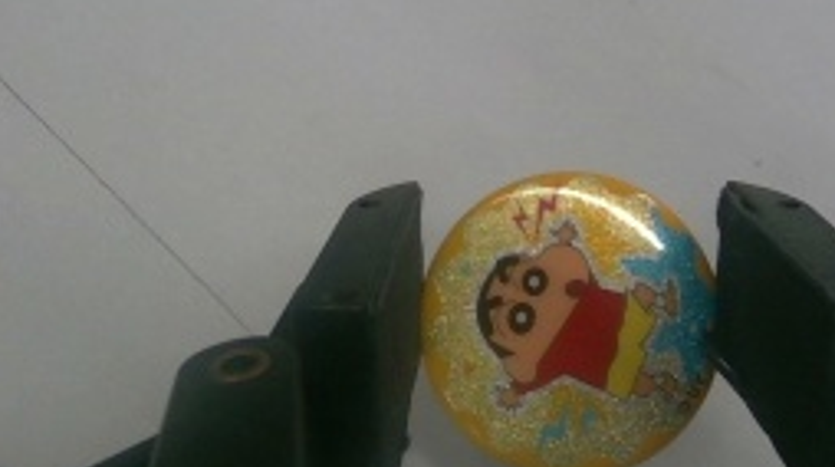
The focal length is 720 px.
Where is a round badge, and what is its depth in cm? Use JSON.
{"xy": [570, 274], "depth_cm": 8.5}
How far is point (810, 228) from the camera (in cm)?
8.5
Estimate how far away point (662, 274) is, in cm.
8.6
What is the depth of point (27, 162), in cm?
15.8
